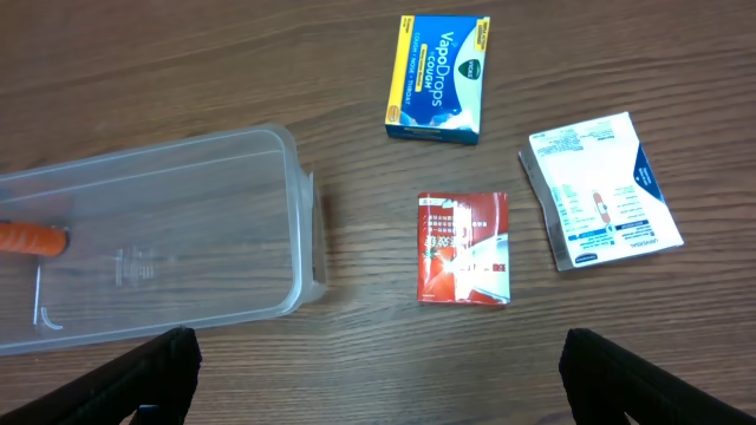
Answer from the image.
Operator: Tell me how wide the white box at column 600, row 191 is. Use a full sentence.
Robot: The white box at column 600, row 191 has a width of 8.1 centimeters.
Operator: Tell me how wide the red box at column 464, row 248 is. Use a full sentence.
Robot: The red box at column 464, row 248 has a width of 6.8 centimeters.
Operator: Depth check: which is nearer the camera, the red box at column 464, row 248 or the container at column 178, row 224? Use a full sentence.
Robot: Of the two, the red box at column 464, row 248 and the container at column 178, row 224, the one nearest the camera is the red box.
